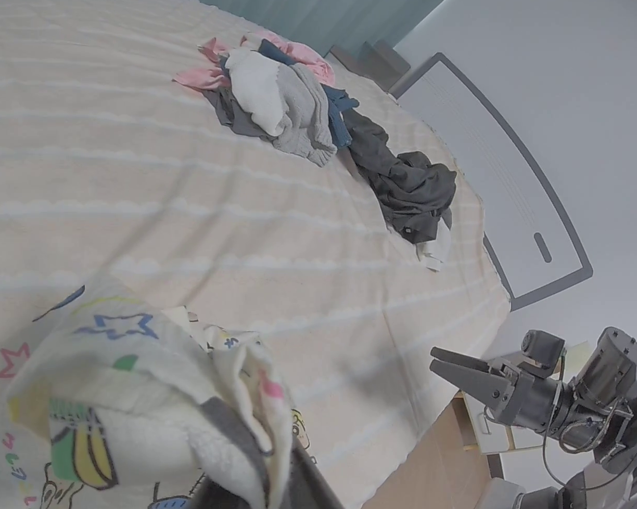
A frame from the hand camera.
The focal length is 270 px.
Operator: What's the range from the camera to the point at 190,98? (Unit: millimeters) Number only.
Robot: 397
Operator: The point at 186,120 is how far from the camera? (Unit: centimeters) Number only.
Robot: 36.0
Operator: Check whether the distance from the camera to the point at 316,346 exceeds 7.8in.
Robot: Yes.
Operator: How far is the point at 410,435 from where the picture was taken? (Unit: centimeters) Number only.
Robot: 35.9
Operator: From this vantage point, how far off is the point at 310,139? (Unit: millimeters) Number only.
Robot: 526
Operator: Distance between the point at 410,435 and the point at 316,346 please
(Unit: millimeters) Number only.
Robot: 229
